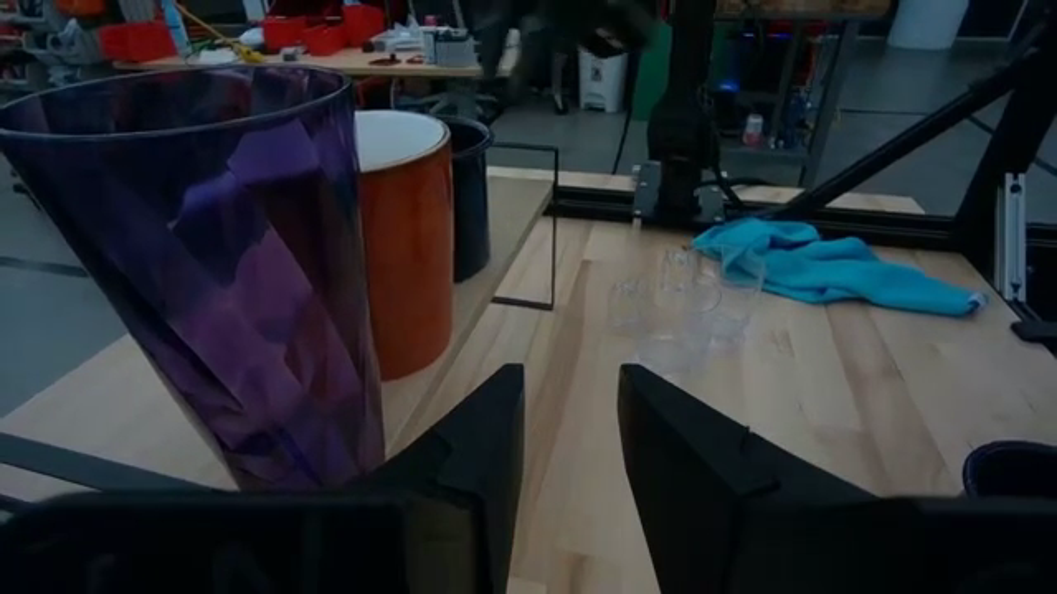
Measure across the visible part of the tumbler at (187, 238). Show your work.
Physical size ≈ 13.1 cm
Endpoints: (173, 72), (205, 432)
Size in the image = √((205 - 173)² + (432 - 72)²) = 361 px
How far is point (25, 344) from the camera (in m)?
1.999
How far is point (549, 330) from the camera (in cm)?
57.6
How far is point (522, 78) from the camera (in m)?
0.350
